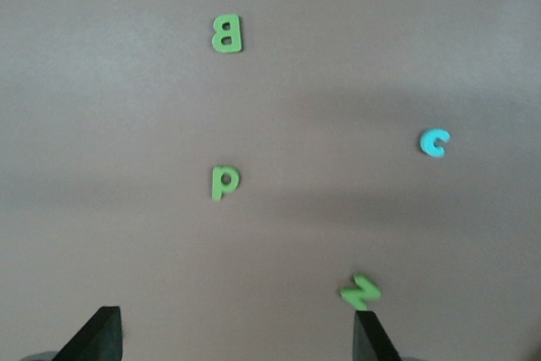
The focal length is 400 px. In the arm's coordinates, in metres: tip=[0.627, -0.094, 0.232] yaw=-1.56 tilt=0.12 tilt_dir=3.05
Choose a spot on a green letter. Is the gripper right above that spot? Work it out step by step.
Green letter: pixel (226, 40)
Where the gripper would land: (255, 194)
Gap right in the image ~ -0.021 m
Gap up in the image ~ 0.144 m
Image right, in the arm's axes = (cos(yaw), sin(yaw)) = (cos(-1.56), sin(-1.56)) = (0.011, -1.000)
Image up, in the arm's axes = (-sin(yaw), cos(yaw)) = (1.000, 0.011)
Move = gap right * image right + gap up * image up = -0.021 * (0.011, -1.000) + 0.144 * (1.000, 0.011) = (0.144, 0.023) m
Target = tip + move = (0.627, -0.094) + (0.144, 0.023) = (0.771, -0.071) m
Distance to move = sqrt(0.144**2 + 0.023**2) = 0.146 m
Lined up (within 0.02 m)? 0.146 >= 0.02, so no
